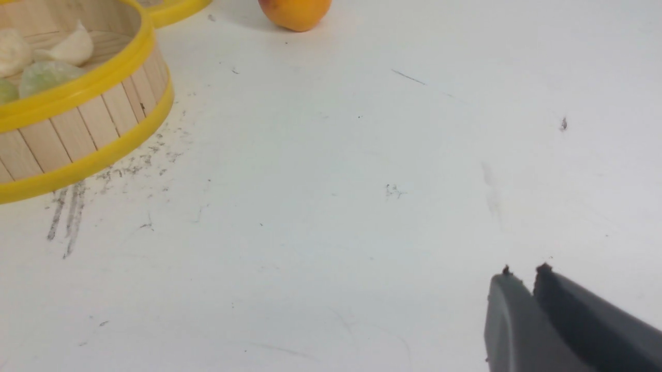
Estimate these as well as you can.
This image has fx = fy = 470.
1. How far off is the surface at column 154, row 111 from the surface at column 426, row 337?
Approx. 27.3cm.
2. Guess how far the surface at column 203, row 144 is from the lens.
Approx. 36.3cm.
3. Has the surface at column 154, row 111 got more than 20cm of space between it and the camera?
Yes.
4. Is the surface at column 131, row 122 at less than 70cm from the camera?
Yes.
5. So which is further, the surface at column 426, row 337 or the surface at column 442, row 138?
The surface at column 442, row 138.
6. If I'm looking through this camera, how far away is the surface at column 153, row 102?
Approx. 37.2cm.
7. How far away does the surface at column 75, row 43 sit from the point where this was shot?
Approx. 39.3cm.
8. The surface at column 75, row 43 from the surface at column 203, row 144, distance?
Approx. 14.8cm.
